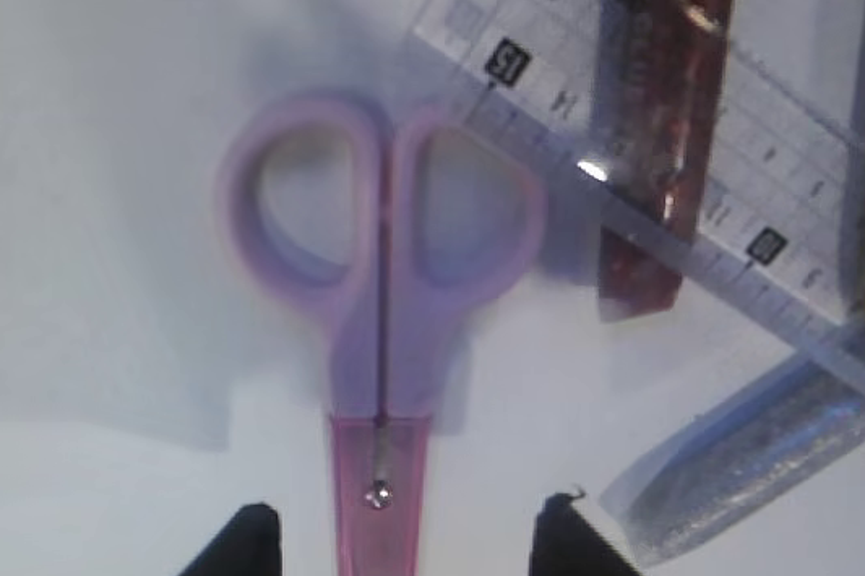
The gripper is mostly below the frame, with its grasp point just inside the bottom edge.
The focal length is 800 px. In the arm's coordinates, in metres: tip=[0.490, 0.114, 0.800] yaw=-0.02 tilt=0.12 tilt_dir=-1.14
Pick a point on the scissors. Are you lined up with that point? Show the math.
Scissors: at (378, 393)
Going straight down, the gripper lands at: (399, 449)
Error right in the image ≈ -0.004 m
Error up in the image ≈ 0.012 m
Image right, in the arm's axes = (cos(yaw), sin(yaw)) = (cos(-0.02), sin(-0.02)) = (1.000, -0.020)
Image up, in the arm's axes = (-sin(yaw), cos(yaw)) = (0.020, 1.000)
Move = error right × image right + error up × image up = -0.004 × (1.000, -0.020) + 0.012 × (0.020, 1.000) = (-0.004, 0.012) m
Target = tip + move = (0.490, 0.114) + (-0.004, 0.012) = (0.486, 0.126) m
Distance to move = √((-0.004)² + 0.012²) = 0.013 m
Lined up (within 0.02 m)? 0.013 < 0.02, so yes
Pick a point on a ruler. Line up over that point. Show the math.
Ruler: at (651, 167)
Going straight down, the gripper lands at: (399, 449)
Error right in the image ≈ 0.036 m
Error up in the image ≈ 0.054 m
Image right, in the arm's axes = (cos(yaw), sin(yaw)) = (cos(-0.02), sin(-0.02)) = (1.000, -0.020)
Image up, in the arm's axes = (-sin(yaw), cos(yaw)) = (0.020, 1.000)
Move = error right × image right + error up × image up = 0.036 × (1.000, -0.020) + 0.054 × (0.020, 1.000) = (0.037, 0.053) m
Target = tip + move = (0.490, 0.114) + (0.037, 0.053) = (0.527, 0.167) m
Distance to move = √(0.037² + 0.053²) = 0.065 m
Lined up before moving (within 0.02 m)? 0.065 ≥ 0.02, so no
